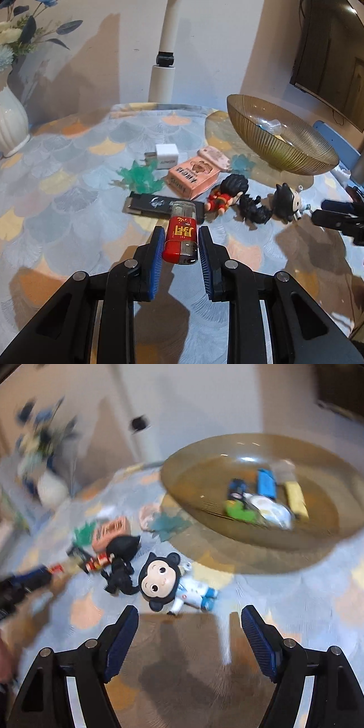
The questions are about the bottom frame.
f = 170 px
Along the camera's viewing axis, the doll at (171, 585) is 13.6 cm out.
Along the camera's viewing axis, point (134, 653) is 13.1 cm out.
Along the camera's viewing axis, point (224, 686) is 9.6 cm out.
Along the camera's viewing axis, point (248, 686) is 9.1 cm out.
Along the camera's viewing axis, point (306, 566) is 14.2 cm out.
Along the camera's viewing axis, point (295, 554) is 15.5 cm out.
